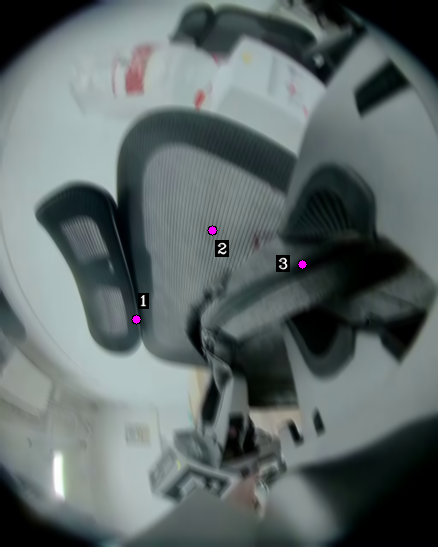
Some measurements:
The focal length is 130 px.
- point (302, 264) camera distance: 3.6 in
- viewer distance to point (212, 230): 6.6 in
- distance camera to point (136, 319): 9.6 in
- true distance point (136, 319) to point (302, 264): 12.0 in
